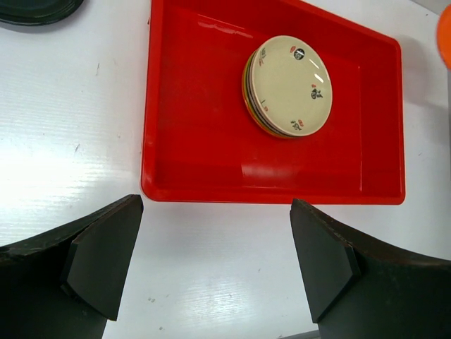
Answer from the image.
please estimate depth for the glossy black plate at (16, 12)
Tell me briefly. About 30.1 centimeters from the camera.
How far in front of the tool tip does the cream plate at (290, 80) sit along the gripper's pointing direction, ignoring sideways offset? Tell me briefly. About 30.2 centimeters, forward only.
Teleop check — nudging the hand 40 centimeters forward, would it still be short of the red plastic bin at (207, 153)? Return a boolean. false
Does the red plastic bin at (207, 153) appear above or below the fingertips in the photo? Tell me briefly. The red plastic bin at (207, 153) appears above the fingertips in the photo.
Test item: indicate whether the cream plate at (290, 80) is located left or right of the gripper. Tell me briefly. right
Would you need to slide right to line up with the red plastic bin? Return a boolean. false
